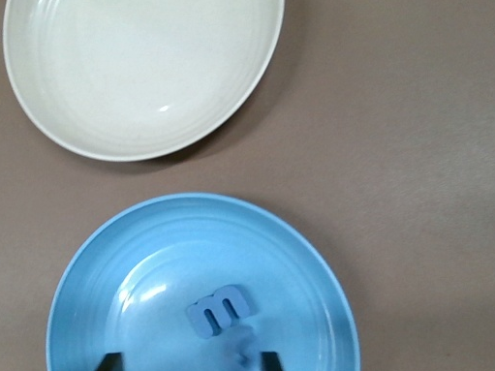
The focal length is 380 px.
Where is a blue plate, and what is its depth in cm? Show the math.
Pixel: (166, 253)
Opposite edges: (47, 327), (355, 327)
Span in the image = 355 − 47 = 308 px
Physical span ≈ 20.1 cm
Depth = focal length × physical span ÷ span in the image = 380 × 20.1 ÷ 308 = 24.8 cm
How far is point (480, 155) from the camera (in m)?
0.231
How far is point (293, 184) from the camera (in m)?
0.256
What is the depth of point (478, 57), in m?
0.233
